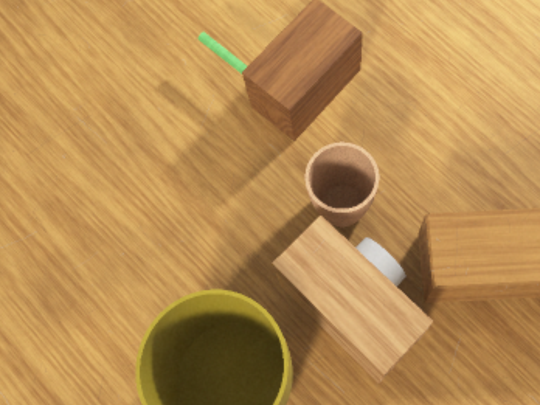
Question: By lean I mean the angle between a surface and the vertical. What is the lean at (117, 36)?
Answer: 90 degrees

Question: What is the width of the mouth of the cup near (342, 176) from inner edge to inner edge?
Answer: 1.7 in

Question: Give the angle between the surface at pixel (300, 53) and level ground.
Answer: 0 degrees

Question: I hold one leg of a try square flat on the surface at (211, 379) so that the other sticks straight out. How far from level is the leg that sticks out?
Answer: 90 degrees

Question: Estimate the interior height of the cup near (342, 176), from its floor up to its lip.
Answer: 2.4 in

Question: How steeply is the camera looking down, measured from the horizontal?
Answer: 73 degrees

